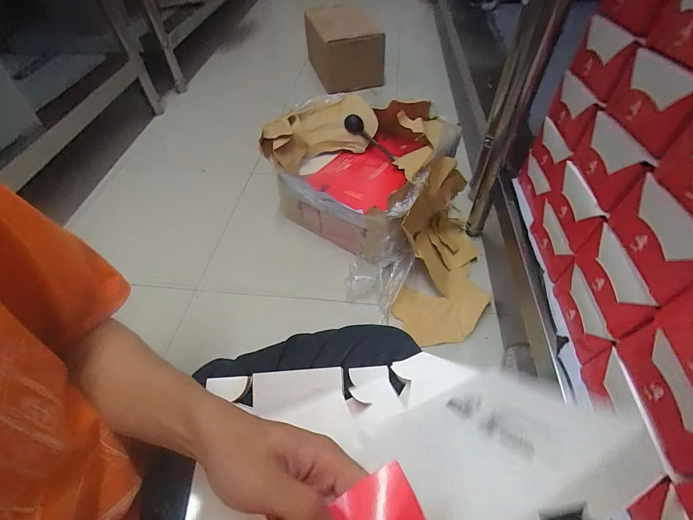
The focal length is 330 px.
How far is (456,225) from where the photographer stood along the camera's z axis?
2.329 feet

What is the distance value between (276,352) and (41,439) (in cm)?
25.4

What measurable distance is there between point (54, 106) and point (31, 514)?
1.38 meters

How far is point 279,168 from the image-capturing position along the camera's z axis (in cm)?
68.9

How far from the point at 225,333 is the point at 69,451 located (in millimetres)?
438

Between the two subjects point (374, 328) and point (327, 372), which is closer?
point (327, 372)

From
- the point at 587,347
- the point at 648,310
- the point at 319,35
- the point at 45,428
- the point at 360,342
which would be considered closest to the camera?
the point at 45,428

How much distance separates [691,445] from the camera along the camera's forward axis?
0.25m

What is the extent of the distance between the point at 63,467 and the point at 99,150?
4.171 feet

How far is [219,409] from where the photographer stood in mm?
246

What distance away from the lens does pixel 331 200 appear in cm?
64.0

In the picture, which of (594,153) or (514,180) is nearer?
(594,153)

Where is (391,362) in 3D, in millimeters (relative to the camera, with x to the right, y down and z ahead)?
(58, 132, 424)

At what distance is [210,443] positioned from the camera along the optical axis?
8.88 inches

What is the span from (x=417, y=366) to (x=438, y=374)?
26 millimetres

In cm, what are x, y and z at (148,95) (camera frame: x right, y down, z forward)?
(-66.4, -55.1, 110.5)

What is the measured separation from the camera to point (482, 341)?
23.15 inches

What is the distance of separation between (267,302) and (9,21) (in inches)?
50.15

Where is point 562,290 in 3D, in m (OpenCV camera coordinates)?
(0.279, 0.039, 0.424)

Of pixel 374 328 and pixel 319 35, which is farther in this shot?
pixel 319 35

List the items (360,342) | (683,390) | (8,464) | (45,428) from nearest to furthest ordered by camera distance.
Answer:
(8,464)
(45,428)
(683,390)
(360,342)

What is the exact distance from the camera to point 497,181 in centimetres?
62.1

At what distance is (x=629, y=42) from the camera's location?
0.34m
